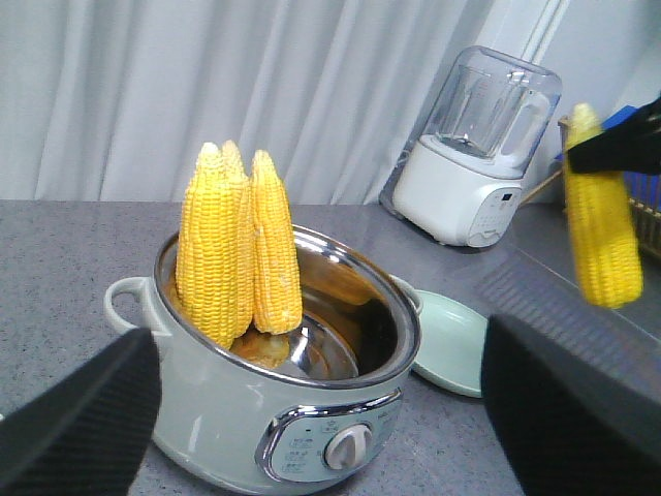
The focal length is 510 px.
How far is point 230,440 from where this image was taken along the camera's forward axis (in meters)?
0.37

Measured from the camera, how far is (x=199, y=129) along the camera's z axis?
0.80m

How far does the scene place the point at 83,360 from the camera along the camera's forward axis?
19.26 inches

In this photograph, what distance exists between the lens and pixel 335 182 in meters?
1.02

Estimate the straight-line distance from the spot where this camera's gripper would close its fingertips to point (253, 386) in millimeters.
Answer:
250

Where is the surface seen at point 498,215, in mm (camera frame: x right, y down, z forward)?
(351, -25, 1002)

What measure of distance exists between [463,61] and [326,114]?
28.6 centimetres

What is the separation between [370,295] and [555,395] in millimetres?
435

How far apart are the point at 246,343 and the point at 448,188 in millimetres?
598

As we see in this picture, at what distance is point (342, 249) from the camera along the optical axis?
1.798ft

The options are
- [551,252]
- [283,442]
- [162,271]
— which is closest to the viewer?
[283,442]

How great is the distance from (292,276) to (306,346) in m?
0.09

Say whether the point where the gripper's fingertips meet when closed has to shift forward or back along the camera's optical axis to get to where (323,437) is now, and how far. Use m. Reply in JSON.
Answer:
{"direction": "forward", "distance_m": 0.247}

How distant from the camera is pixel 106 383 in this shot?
87 mm

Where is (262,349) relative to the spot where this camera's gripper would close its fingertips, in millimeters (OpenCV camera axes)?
(-55, 90, 389)

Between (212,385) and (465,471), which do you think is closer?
(212,385)

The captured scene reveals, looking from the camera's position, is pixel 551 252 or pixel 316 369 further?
pixel 551 252

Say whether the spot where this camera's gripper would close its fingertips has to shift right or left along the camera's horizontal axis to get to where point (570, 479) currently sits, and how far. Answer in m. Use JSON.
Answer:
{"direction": "right", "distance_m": 0.038}

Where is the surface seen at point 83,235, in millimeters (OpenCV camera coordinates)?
(-304, 8, 671)

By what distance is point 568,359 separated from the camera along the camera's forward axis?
0.10 m

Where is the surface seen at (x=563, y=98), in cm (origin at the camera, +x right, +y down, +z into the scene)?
(63.0, -33.4, 132.5)

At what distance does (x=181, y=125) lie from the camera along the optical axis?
75.3 cm

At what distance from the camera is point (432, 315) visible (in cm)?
74.3

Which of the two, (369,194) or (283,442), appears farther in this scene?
(369,194)

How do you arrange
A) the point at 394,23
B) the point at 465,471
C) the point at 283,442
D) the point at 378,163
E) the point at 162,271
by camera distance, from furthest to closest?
1. the point at 378,163
2. the point at 394,23
3. the point at 465,471
4. the point at 162,271
5. the point at 283,442

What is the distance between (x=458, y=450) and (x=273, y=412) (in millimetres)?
274

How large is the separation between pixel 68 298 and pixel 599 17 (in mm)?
1278
